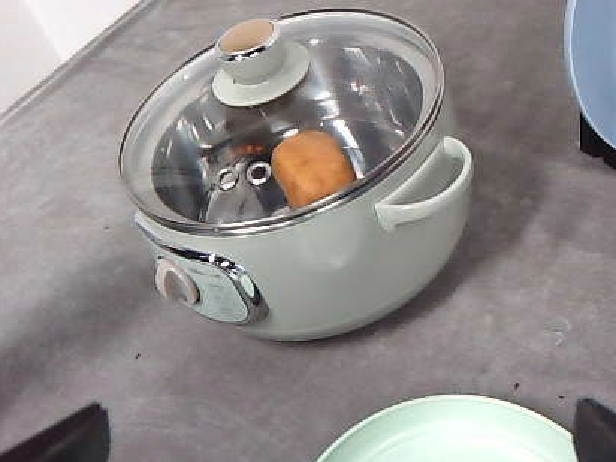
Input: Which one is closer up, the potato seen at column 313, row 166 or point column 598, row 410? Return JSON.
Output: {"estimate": "point column 598, row 410"}
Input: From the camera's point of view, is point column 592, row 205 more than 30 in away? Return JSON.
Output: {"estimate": false}
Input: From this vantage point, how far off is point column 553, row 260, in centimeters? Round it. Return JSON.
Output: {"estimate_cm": 49}
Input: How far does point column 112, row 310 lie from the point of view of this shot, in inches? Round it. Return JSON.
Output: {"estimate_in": 24}
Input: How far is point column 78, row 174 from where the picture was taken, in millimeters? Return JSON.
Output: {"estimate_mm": 767}
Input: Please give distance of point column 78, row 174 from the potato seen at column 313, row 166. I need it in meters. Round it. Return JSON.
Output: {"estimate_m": 0.38}
